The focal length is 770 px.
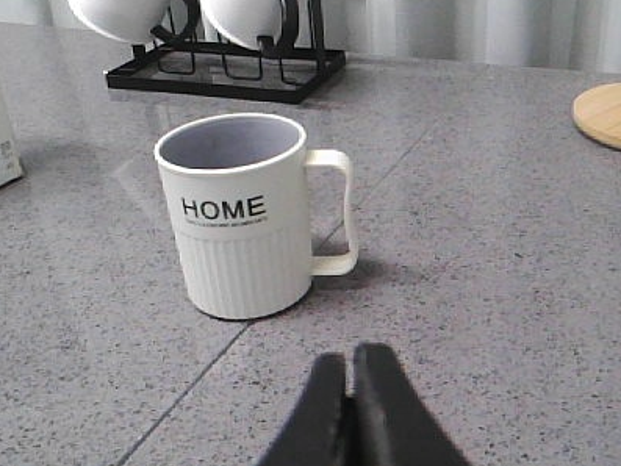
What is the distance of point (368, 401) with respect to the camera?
0.10 metres

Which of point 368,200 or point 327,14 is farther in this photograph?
point 327,14

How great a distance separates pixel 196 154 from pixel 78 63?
0.50 m

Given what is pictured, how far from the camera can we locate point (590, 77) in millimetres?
741

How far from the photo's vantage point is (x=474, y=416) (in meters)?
0.36

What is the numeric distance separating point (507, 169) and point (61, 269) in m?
0.33

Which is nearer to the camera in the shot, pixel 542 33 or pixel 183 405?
pixel 183 405

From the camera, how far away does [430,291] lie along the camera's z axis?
1.488 feet

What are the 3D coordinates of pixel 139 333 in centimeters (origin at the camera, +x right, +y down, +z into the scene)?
(-9.5, 5.6, 44.1)

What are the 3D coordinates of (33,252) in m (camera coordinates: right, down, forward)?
(-0.185, 0.013, 0.526)

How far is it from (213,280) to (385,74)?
1.400ft

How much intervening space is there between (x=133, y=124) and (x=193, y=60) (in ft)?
0.38

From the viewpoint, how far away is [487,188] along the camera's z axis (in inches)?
22.01

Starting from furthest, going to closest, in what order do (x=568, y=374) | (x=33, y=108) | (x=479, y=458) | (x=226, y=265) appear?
1. (x=33, y=108)
2. (x=226, y=265)
3. (x=568, y=374)
4. (x=479, y=458)

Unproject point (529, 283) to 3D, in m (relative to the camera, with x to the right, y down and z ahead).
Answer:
(0.130, 0.030, 0.453)

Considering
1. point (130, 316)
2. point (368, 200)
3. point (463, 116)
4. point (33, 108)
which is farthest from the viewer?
point (33, 108)

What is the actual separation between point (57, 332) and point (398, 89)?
424 millimetres

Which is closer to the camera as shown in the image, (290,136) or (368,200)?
(290,136)

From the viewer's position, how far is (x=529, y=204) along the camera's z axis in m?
0.53

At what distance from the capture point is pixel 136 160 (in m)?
0.65

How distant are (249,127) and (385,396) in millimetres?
367

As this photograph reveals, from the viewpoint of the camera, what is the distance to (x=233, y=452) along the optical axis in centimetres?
35.8

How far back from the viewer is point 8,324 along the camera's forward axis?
1.502 feet
